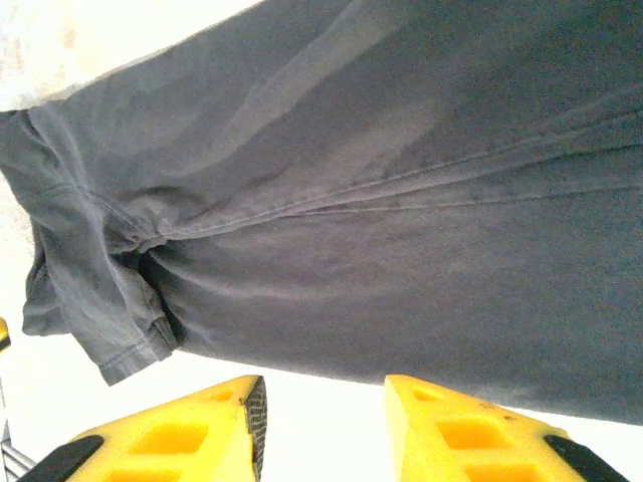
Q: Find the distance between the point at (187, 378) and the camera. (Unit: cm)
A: ~32.4 centimetres
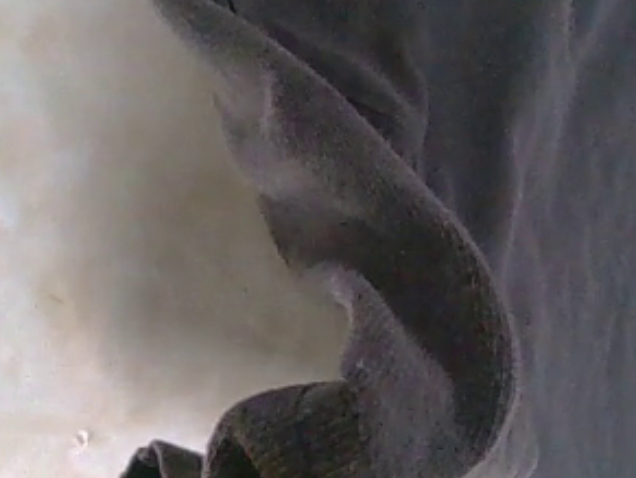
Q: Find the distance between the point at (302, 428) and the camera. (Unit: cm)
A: ~8.5 centimetres
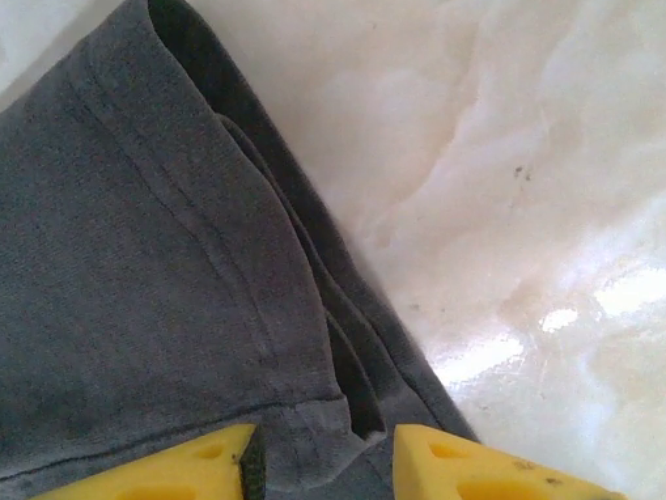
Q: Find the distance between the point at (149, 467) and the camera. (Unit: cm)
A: ~7.3 centimetres
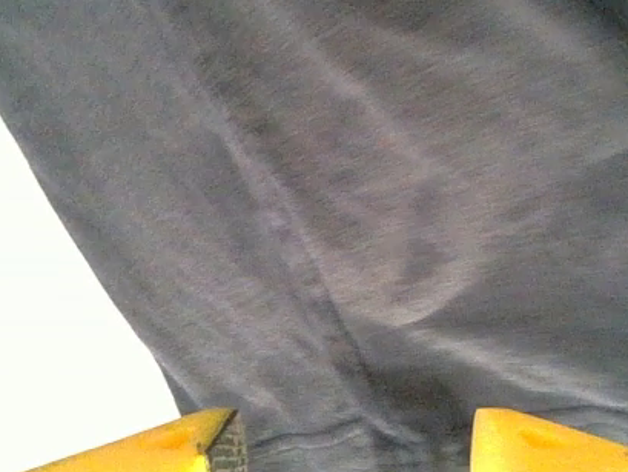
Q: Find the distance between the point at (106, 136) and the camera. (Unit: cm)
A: ~23.1 centimetres
